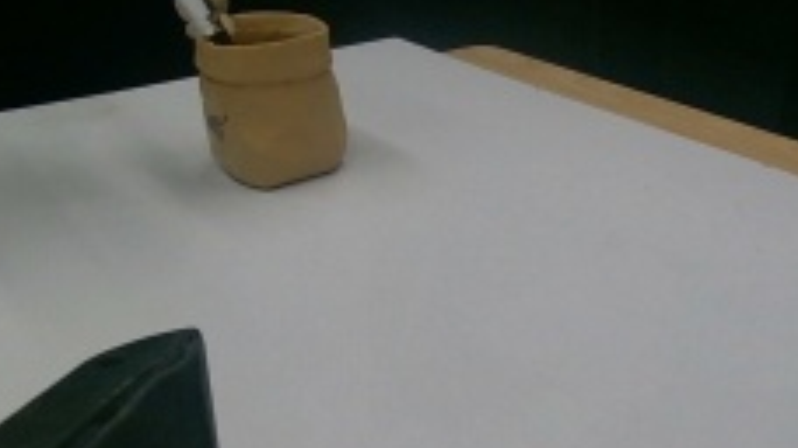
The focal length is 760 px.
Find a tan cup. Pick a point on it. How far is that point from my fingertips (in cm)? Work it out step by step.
Where the fingertips would meet: at (576, 345), depth ≈ 11.2 cm
Tan cup: at (267, 85), depth ≈ 38.9 cm
Ahead = object depth - fingertip depth = 38.9 - 11.2 = 27.7 cm
Right of the fingertips ≈ -13.6 cm
Down from the fingertips ≈ -11.6 cm
Straight-line distance = √(ahead² + right² + down²) = √(27.7² + (-13.6)² + (-11.6)²) = 33.0 cm
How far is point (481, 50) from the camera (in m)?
0.736
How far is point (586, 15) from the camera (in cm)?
159.1
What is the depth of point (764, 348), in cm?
29.5
